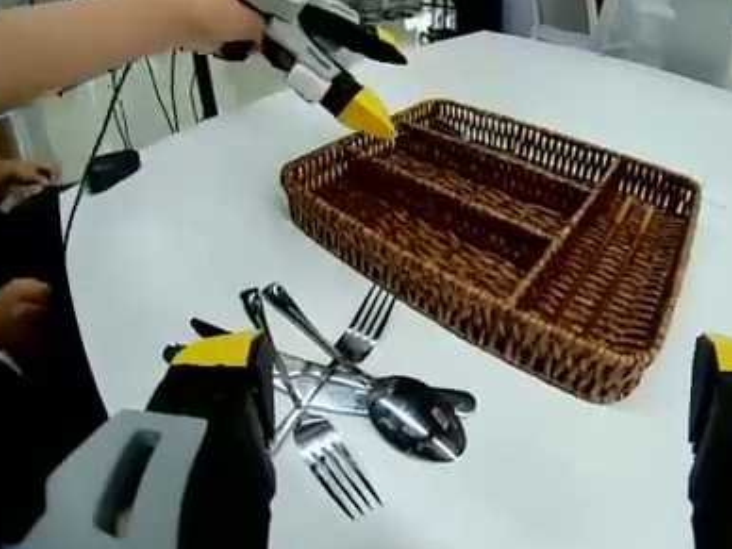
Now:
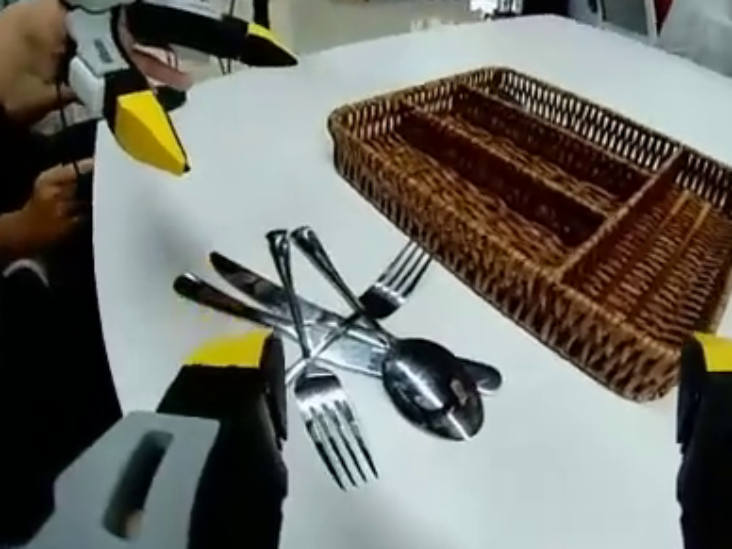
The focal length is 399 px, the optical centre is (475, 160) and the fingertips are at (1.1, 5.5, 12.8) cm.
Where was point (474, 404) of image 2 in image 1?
[455, 427]
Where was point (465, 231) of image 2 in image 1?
[421, 270]
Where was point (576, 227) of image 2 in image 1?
[524, 251]
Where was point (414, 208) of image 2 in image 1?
[372, 253]
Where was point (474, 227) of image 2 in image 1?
[429, 266]
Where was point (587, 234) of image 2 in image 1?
[535, 259]
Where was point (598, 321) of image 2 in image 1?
[554, 339]
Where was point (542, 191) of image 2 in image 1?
[489, 221]
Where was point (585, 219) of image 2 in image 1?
[532, 243]
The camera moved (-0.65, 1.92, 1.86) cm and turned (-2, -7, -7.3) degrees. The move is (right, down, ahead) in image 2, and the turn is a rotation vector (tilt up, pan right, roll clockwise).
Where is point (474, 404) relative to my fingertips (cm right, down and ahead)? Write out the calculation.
Same point in image 1: (455, 427)
Lens distortion: too large to triangulate
Depth by eye ≈ 18.6 cm
Right of the camera ≈ -0.1 cm
Down from the camera ≈ 13.1 cm
From the fingertips = (right, down, depth) - fingertips = (-0.1, 13.1, 18.6) - (1.1, 5.5, 12.8) = (-1.2, 7.6, 5.8) cm
Between the fingers? no
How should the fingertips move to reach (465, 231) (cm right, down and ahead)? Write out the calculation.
Same point in image 1: (421, 270)
Lens distortion: too large to triangulate
Depth by eye ≈ 25.0 cm
Right of the camera = (x - centre x) * depth / focal length = (465 - 475) * 25.0 / 399 = -0.6 cm
Down from the camera = (y - centre y) * depth / focal length = (231 - 160) * 25.0 / 399 = 4.4 cm
From the fingertips = (right, down, depth) - fingertips = (-0.6, 4.4, 25.0) - (1.1, 5.5, 12.8) = (-1.7, -1.1, 12.2) cm
Between the fingers? no
